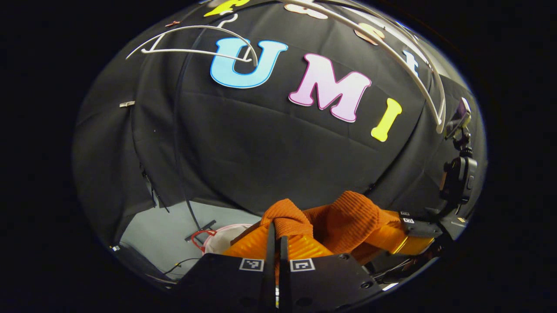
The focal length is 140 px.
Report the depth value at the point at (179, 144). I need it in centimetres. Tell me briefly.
66.5 cm or so.
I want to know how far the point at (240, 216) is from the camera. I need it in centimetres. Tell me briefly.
The camera is 98.0 cm from the point at (240, 216).
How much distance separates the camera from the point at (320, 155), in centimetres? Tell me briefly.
Maybe 69.2 cm.
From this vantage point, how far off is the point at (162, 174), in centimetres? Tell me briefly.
Maybe 71.3 cm.
